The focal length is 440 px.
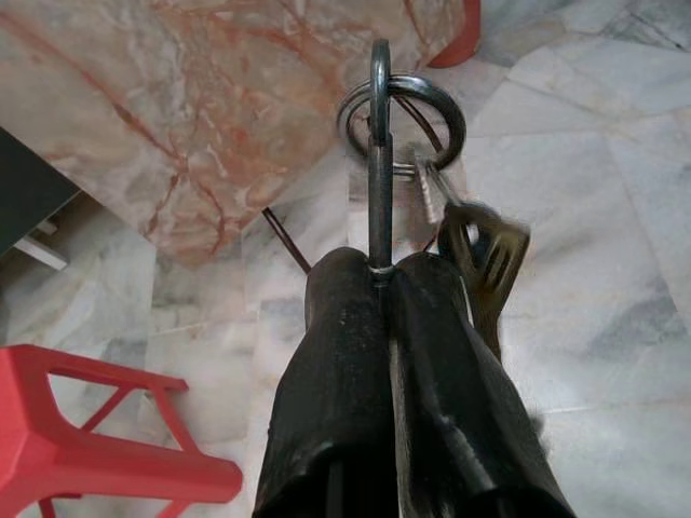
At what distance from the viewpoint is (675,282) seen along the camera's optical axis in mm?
784

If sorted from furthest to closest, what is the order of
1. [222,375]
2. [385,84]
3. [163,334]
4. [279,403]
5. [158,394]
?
[163,334], [222,375], [158,394], [385,84], [279,403]

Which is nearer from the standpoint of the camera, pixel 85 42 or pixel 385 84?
pixel 385 84

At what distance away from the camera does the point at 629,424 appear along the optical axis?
69.9 cm

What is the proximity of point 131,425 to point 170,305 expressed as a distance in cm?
32.4

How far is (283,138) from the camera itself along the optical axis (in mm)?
879

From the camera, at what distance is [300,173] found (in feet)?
3.09

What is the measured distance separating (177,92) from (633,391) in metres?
0.90

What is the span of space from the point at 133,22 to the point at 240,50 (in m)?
0.17

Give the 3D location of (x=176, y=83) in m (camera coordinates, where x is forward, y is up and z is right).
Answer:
(0.714, 0.284, -0.282)

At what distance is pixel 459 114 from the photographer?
4.27 inches

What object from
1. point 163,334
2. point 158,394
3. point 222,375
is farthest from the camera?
point 163,334

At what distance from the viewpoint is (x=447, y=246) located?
101 mm

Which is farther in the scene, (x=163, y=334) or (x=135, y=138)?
(x=163, y=334)

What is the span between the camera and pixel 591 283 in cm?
83.5

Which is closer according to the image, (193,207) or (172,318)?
(193,207)

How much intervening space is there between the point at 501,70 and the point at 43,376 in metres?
1.28

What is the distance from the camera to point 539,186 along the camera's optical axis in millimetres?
989

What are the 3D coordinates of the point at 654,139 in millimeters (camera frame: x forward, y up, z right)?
(947, 255, 661)

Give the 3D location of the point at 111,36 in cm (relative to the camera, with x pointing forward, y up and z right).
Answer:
(63.3, 32.0, -34.4)

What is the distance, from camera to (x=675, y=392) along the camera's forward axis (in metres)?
0.70

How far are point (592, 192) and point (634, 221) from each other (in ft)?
0.35

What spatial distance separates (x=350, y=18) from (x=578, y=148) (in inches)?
23.07
